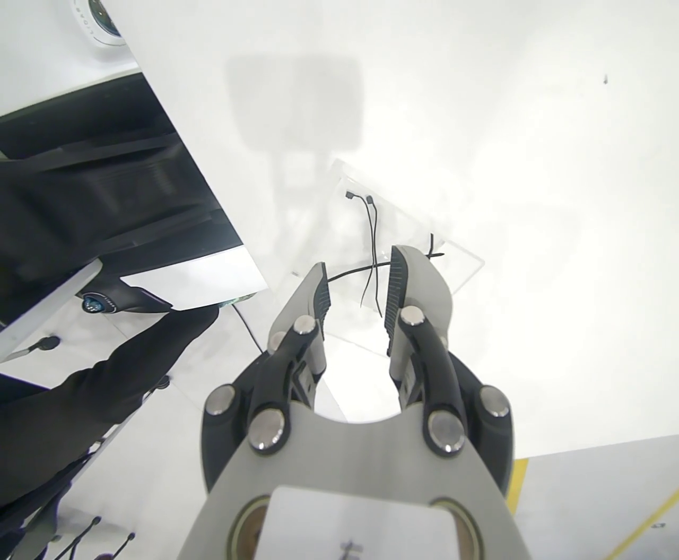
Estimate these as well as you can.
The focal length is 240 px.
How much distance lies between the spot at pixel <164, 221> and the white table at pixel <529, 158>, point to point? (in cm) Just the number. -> 61.5
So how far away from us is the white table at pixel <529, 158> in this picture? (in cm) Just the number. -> 14.5
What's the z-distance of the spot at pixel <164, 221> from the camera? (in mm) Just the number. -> 490
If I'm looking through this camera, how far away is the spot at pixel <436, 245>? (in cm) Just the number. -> 17.2
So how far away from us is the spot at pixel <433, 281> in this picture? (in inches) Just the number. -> 4.0
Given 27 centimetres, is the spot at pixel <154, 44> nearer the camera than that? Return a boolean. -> True
